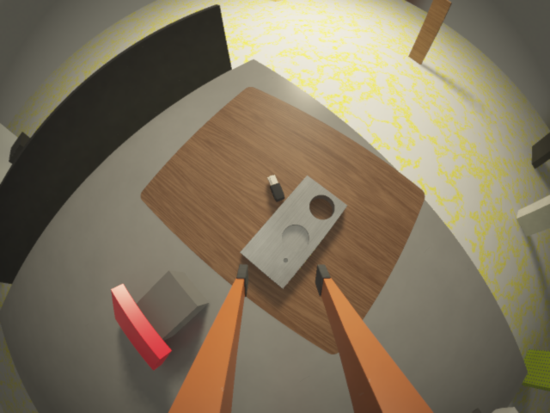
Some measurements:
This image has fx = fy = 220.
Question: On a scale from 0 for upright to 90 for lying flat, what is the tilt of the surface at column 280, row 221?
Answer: Approximately 90 deg

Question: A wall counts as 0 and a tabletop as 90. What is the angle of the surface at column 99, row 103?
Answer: Approximately 0 deg

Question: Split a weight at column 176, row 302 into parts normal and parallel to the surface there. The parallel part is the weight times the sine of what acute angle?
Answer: Approximately 0 deg

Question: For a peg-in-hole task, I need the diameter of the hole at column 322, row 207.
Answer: Approximately 38 mm

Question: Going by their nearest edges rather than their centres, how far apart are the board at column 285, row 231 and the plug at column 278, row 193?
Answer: Approximately 5 mm

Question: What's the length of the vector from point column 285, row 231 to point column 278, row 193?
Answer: Approximately 58 mm

